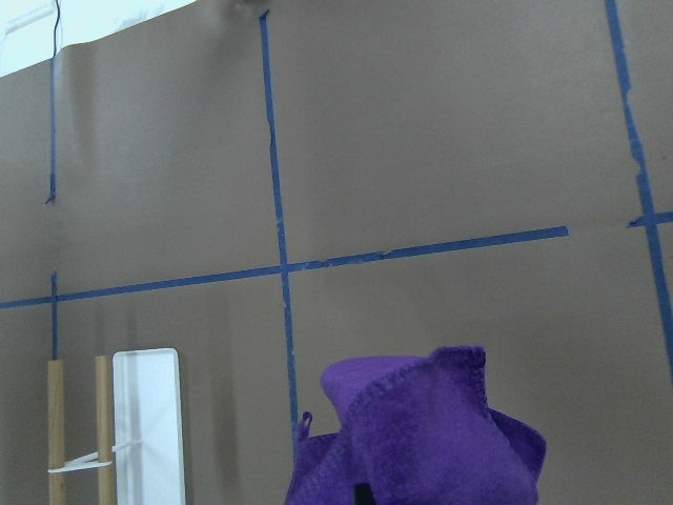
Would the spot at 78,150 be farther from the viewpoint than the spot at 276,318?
yes

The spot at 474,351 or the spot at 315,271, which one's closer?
spot at 474,351

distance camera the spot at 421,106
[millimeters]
562

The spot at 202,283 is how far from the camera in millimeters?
651

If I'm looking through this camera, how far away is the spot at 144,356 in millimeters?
672

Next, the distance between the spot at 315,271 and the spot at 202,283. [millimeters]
167

